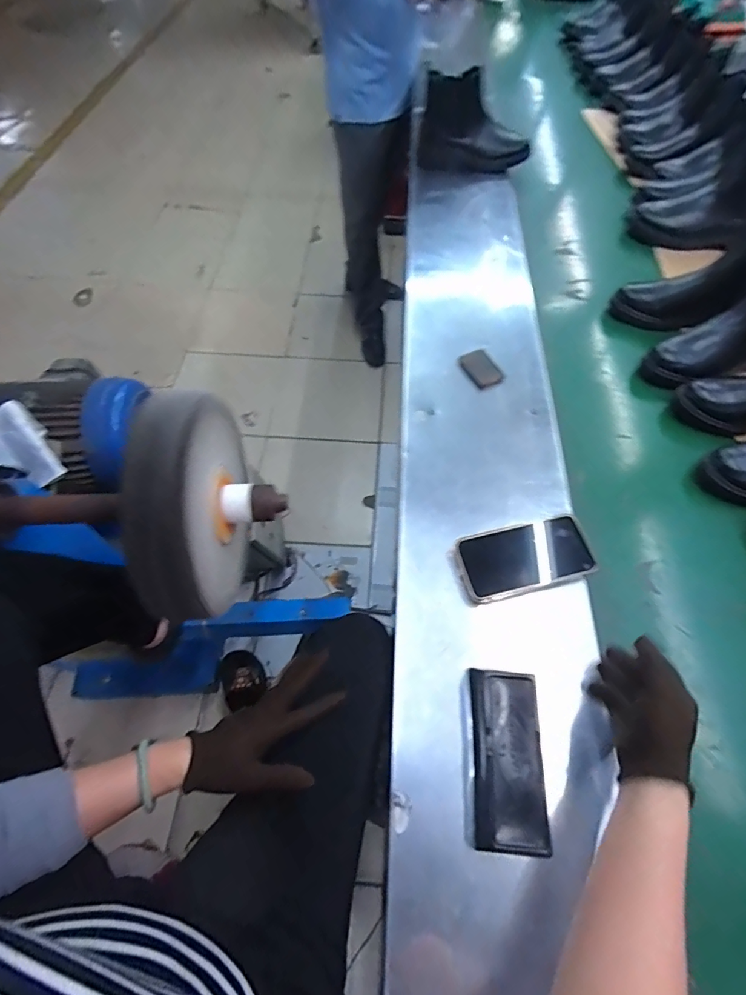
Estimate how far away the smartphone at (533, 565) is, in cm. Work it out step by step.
Opposite edges: (459, 575), (587, 544)
Actual size parallel to the image plane: about 16.0 cm
Size in pixels = sqrt((587 - 459)^2 + (575 - 544)^2) = 132 px
Focal length: about 450 px
Depth = focal length * actual size / size in pixels = 450 * 16.0 / 132 = 54.5 cm
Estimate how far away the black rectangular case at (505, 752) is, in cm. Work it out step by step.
Opposite edges: (507, 672), (512, 854)
Actual size parallel to the image plane: about 17.7 cm
Size in pixels = sqrt((512 - 507)^2 + (854 - 672)^2) = 182 px
Depth = focal length * actual size / size in pixels = 450 * 17.7 / 182 = 43.8 cm
